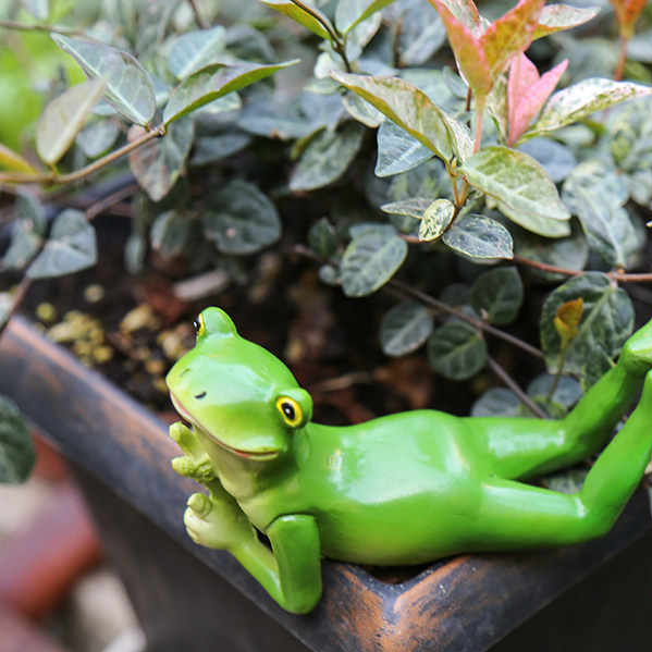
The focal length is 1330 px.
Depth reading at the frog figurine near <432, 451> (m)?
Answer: 0.332
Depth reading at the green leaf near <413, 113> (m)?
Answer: 0.315
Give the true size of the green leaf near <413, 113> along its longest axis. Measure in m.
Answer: 0.038
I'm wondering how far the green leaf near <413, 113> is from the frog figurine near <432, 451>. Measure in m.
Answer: 0.082
